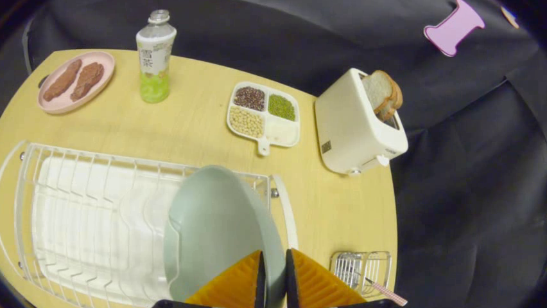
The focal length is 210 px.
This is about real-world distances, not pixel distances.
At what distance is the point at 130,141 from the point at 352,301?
1.286ft

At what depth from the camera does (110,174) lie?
0.266 m

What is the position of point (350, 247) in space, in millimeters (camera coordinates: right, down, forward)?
(173, 237, 394)

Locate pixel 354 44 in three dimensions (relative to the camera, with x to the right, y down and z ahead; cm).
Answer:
(21.8, -35.5, 46.5)

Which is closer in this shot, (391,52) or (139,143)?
(139,143)

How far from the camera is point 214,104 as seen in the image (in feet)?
1.380

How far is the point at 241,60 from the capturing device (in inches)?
21.38

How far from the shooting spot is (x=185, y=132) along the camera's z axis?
358mm

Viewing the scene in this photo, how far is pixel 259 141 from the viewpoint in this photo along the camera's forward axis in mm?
408

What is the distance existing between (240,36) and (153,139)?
377 mm

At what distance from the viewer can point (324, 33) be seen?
44.6 cm

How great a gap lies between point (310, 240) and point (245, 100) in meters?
0.364

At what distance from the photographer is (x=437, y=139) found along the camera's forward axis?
2.276 feet

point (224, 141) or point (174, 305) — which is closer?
point (174, 305)

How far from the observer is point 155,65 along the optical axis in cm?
26.3

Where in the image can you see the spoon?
[382,290]

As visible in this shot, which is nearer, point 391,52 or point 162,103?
point 162,103

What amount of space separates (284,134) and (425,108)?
2.078ft

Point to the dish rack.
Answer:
(85, 226)
